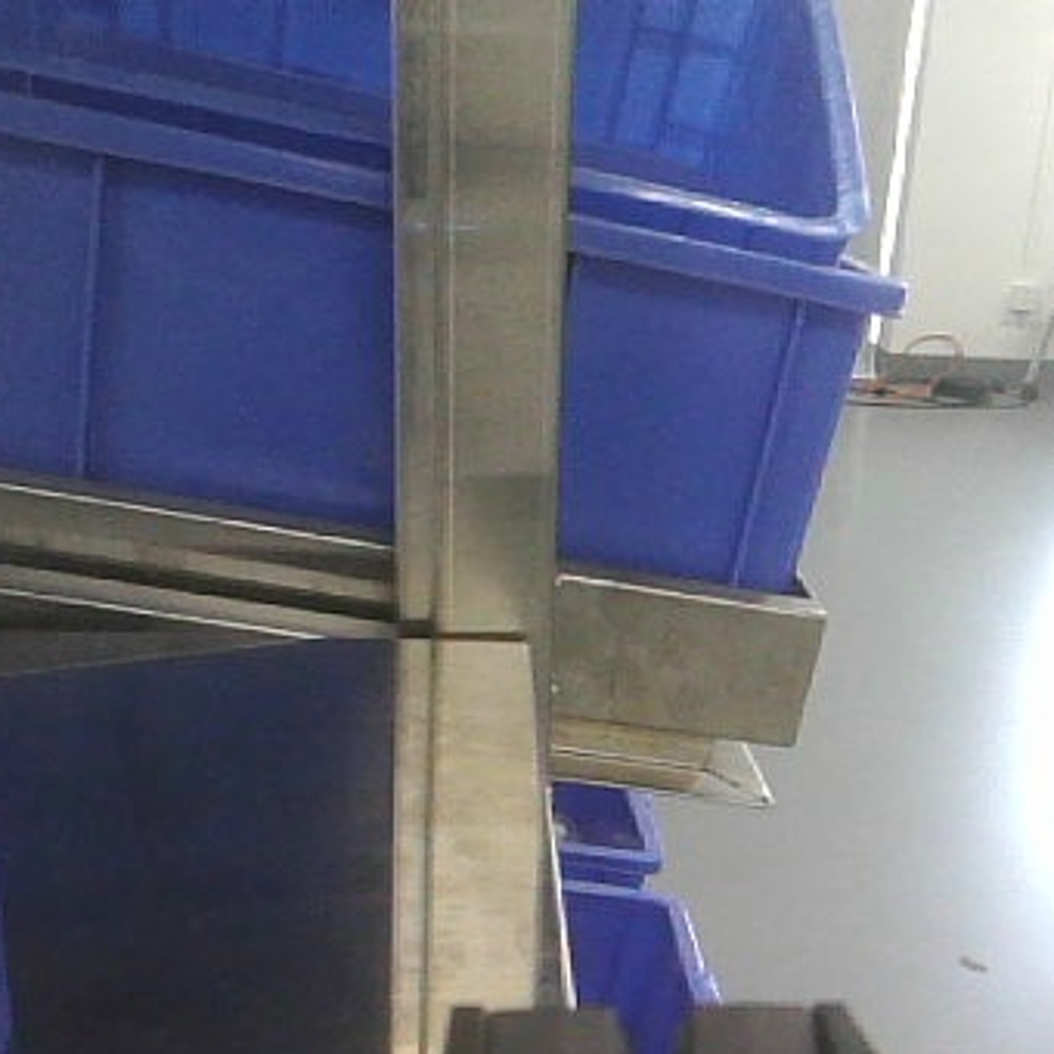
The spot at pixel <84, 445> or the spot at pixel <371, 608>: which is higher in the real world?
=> The spot at pixel <84, 445> is higher.
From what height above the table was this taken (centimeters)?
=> It's 21.3 centimetres up.
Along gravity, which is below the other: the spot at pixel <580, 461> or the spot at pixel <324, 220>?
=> It's the spot at pixel <580, 461>.
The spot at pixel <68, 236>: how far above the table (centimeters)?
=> It's 14.0 centimetres up.
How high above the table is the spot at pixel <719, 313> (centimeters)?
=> It's 12.5 centimetres up.
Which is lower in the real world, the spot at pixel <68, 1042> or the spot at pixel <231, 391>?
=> It's the spot at pixel <68, 1042>.
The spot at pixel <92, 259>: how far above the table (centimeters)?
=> It's 13.2 centimetres up.
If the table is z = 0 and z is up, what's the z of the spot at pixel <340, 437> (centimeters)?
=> Its height is 6.5 centimetres.
